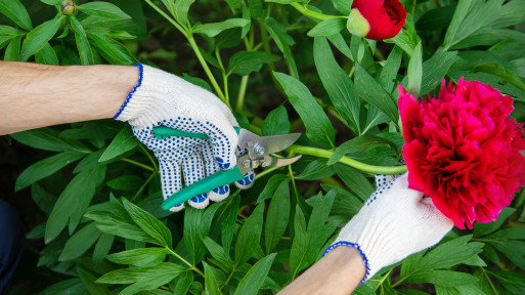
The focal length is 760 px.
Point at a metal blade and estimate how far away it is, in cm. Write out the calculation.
Pixel: (280, 142)
Edge pixels: (266, 145), (300, 136)
Span in pixels = sqrt((300 - 266)^2 + (145 - 136)^2) = 35 px
Real span ≈ 4.4 cm
Distance from the camera = focal length * real span / span in pixels = 760 * 4.4 / 35 = 95.5 cm
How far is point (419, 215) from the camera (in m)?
0.854
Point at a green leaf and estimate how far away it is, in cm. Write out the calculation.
Pixel: (337, 84)
Edge pixels: (315, 38), (359, 132)
Span in pixels = sqrt((359 - 315)^2 + (132 - 38)^2) = 104 px
Real span ≈ 12.7 cm
Distance from the camera = focal length * real span / span in pixels = 760 * 12.7 / 104 = 92.8 cm
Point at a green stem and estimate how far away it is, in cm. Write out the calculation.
Pixel: (348, 161)
Edge pixels: (289, 148), (405, 171)
Span in pixels = sqrt((405 - 289)^2 + (171 - 148)^2) = 118 px
Real span ≈ 14.7 cm
Distance from the camera = focal length * real span / span in pixels = 760 * 14.7 / 118 = 94.7 cm
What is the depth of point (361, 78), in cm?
88.9
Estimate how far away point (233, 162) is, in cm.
94.4
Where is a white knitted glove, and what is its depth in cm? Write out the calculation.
Pixel: (186, 118)
Edge pixels: (137, 64), (226, 197)
Span in pixels = sqrt((226 - 137)^2 + (197 - 64)^2) = 160 px
Real span ≈ 19.5 cm
Distance from the camera = focal length * real span / span in pixels = 760 * 19.5 / 160 = 92.6 cm
